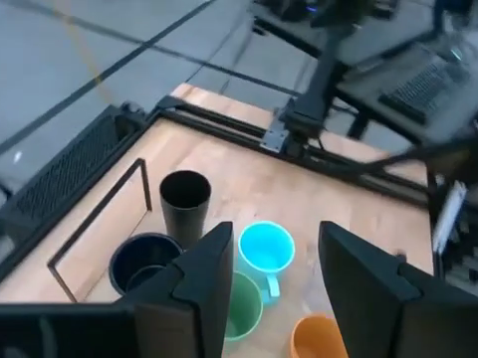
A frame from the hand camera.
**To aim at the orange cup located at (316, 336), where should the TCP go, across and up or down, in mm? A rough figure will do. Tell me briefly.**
Translate 79 mm right and 285 mm down.

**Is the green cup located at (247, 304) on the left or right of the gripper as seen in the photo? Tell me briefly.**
The green cup located at (247, 304)? left.

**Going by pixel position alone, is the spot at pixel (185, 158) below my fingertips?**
No.

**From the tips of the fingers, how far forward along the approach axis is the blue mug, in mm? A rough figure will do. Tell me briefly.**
That'd be 363 mm.

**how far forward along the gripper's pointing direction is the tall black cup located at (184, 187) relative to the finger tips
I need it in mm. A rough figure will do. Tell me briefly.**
About 392 mm.

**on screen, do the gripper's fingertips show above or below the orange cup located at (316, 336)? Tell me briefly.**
The gripper's fingertips appear above the orange cup located at (316, 336) in the photo.

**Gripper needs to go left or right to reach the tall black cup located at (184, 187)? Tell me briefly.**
Left, as far as I can tell.

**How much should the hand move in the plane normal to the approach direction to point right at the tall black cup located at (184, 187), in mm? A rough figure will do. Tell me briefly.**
You'd move 115 mm left and 131 mm down.

